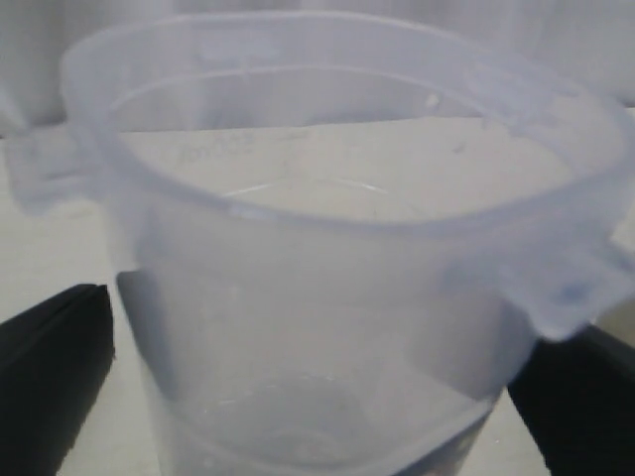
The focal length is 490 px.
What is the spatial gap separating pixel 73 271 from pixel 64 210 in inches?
2.47

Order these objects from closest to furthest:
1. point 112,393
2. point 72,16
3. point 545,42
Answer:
point 112,393, point 72,16, point 545,42

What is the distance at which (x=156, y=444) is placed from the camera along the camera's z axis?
0.649ft

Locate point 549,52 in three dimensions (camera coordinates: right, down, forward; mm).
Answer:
(243, -171, 514)

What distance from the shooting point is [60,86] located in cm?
38.2

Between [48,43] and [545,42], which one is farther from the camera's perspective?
[545,42]

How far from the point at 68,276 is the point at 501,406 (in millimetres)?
231

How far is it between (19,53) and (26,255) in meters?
0.17

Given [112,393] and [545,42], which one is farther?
[545,42]

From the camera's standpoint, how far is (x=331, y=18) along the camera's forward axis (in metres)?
0.41

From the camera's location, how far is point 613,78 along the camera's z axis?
1.849 feet

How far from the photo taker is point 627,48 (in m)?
0.54

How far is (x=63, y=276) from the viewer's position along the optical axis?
0.883ft

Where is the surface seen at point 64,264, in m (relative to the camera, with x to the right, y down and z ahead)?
(-0.141, 0.027, 0.278)

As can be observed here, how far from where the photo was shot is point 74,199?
0.33 meters

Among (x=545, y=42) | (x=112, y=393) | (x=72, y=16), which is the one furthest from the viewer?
(x=545, y=42)

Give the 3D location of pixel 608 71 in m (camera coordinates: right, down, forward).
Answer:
(0.330, -0.162, 0.556)

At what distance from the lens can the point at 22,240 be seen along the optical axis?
0.29 metres

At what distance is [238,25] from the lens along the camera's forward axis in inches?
15.48

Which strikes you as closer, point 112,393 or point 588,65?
point 112,393

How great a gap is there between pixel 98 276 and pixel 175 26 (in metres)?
0.21

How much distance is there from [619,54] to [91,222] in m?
0.56

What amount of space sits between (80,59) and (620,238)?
0.41 m
